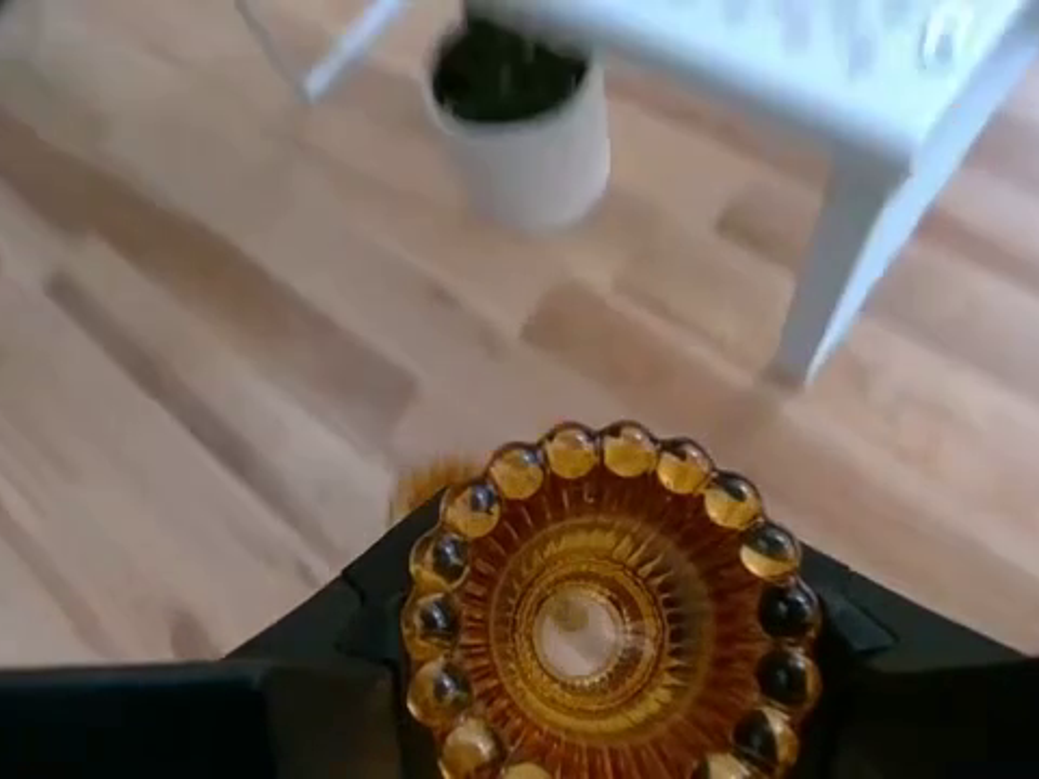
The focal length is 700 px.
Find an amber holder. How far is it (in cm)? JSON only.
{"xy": [611, 613], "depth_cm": 7.5}
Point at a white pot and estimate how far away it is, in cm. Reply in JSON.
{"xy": [533, 163], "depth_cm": 29.2}
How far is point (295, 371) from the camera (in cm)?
34.8
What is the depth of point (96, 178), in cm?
41.9
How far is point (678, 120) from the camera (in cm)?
35.1
